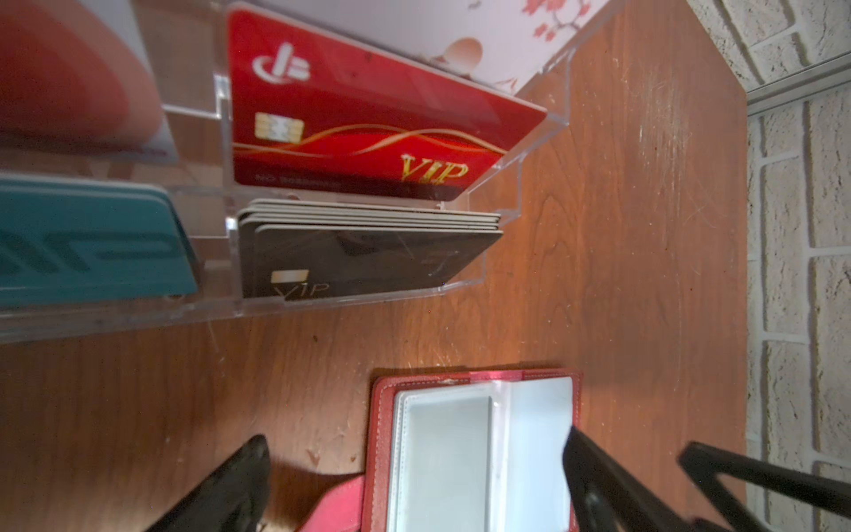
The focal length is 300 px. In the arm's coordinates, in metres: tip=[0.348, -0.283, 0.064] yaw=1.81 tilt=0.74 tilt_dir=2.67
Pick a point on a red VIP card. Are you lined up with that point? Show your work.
Red VIP card: pixel (368, 129)
Spot straight below the gripper: (357, 403)
Offset right in the image ≈ -0.020 m, after correcting for the viewing angle (in raw pixels, the point is right of the landing spot)
Offset up in the image ≈ 0.088 m
Image right, in the arm's axes = (cos(yaw), sin(yaw)) = (cos(1.81), sin(1.81)) = (-0.237, 0.972)
Image up, in the arm's axes = (-sin(yaw), cos(yaw)) = (-0.972, -0.237)
Move = offset right · image right + offset up · image up = -0.020 · (-0.237, 0.972) + 0.088 · (-0.972, -0.237) = (-0.081, -0.040) m
New position = tip + move = (0.348, -0.283) + (-0.081, -0.040) = (0.267, -0.323) m
Distance to move = √((-0.081)² + (-0.040)²) = 0.090 m
Lined up (within 0.02 m)? 0.090 ≥ 0.02, so no
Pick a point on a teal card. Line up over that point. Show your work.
Teal card: pixel (92, 240)
Spot straight below the gripper: (357, 403)
Offset right in the image ≈ -0.078 m
Offset up in the image ≈ 0.057 m
Image right, in the arm's axes = (cos(yaw), sin(yaw)) = (cos(1.81), sin(1.81)) = (-0.237, 0.972)
Image up, in the arm's axes = (-sin(yaw), cos(yaw)) = (-0.972, -0.237)
Move = offset right · image right + offset up · image up = -0.078 · (-0.237, 0.972) + 0.057 · (-0.972, -0.237) = (-0.037, -0.089) m
New position = tip + move = (0.348, -0.283) + (-0.037, -0.089) = (0.311, -0.372) m
Distance to move = √((-0.037)² + (-0.089)²) = 0.096 m
Lined up before the move (within 0.02 m)? 0.096 ≥ 0.02, so no
